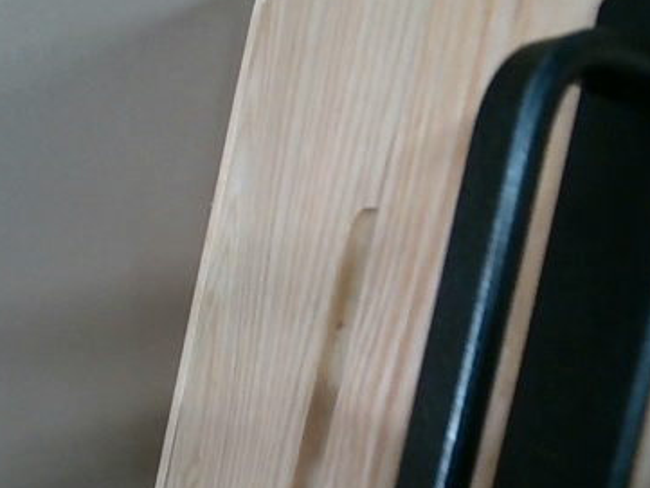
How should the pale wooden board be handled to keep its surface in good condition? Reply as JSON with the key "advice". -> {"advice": "Hold it firmly by its edges and avoid dragging hard objects across its surface."}
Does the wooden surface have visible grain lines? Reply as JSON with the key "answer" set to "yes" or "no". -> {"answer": "yes"}
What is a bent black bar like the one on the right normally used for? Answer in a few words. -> gripping, to pull or lift
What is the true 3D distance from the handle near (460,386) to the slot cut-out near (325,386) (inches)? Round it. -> 5 in
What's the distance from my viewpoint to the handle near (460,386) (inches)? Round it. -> 4 in
